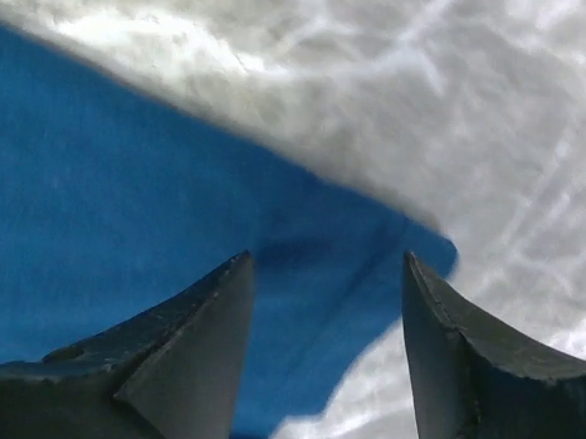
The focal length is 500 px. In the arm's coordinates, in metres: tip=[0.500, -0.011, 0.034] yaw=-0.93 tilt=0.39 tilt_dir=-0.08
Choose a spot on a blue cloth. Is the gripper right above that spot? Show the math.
Blue cloth: pixel (86, 199)
Spot straight below the gripper: (313, 229)
Gap right in the image ~ -0.064 m
Gap up in the image ~ 0.023 m
Image right, in the arm's axes = (cos(yaw), sin(yaw)) = (cos(-0.93), sin(-0.93)) = (0.598, -0.802)
Image up, in the arm's axes = (-sin(yaw), cos(yaw)) = (0.802, 0.598)
Move = gap right * image right + gap up * image up = -0.064 * (0.598, -0.802) + 0.023 * (0.802, 0.598) = (-0.020, 0.065) m
Goal = tip + move = (0.500, -0.011) + (-0.020, 0.065) = (0.480, 0.054) m
Length of the move = sqrt((-0.020)**2 + 0.065**2) = 0.068 m
Lined up (within 0.02 m)? 0.068 >= 0.02, so no
